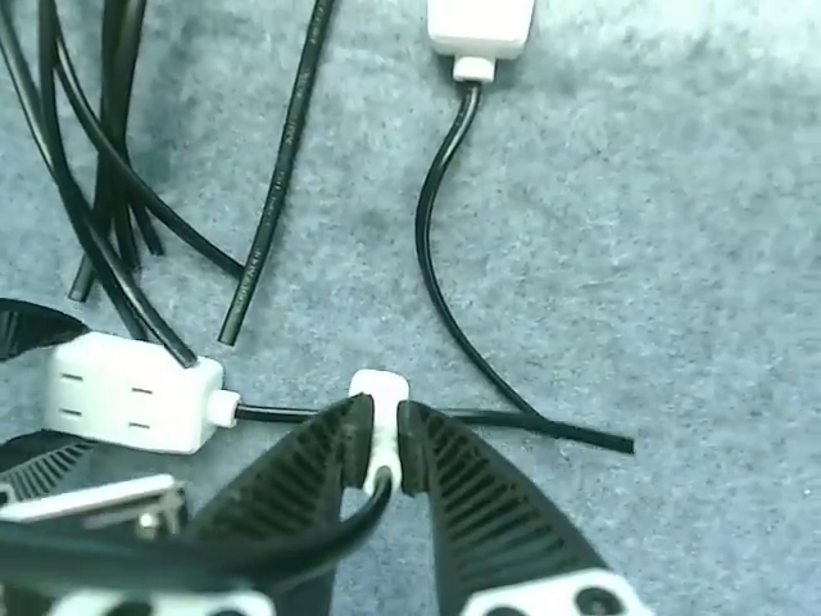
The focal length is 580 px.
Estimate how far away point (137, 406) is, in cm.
17.0
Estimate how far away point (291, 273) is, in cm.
18.8
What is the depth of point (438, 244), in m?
0.185
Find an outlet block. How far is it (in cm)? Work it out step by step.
Location: (130, 392)
Edge pixels: (129, 447), (151, 343)
Size in pixels = √((151 - 129)² + (447 - 343)²) = 106 px
Real size ≈ 3.1 cm
Depth = focal length × real size / size in pixels = 580 × 3.1 / 106 = 17.0 cm
